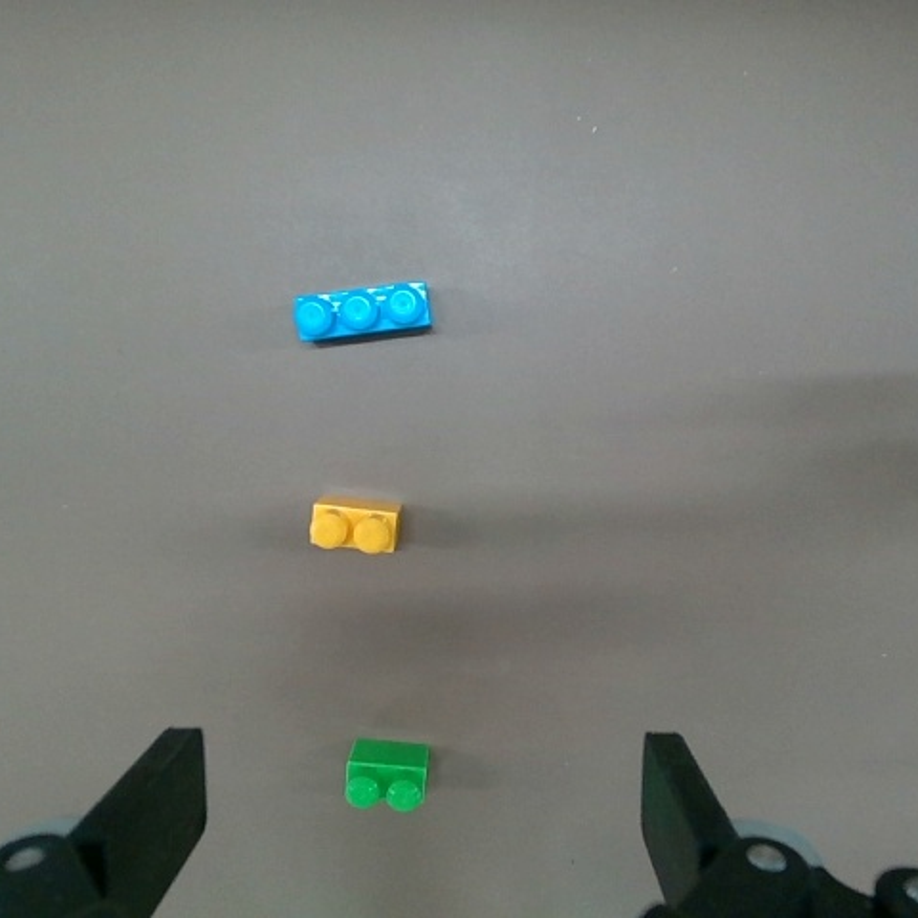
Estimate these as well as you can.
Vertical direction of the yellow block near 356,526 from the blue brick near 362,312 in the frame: down
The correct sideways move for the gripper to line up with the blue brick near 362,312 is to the left.
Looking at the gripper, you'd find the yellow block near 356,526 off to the left in this shot.
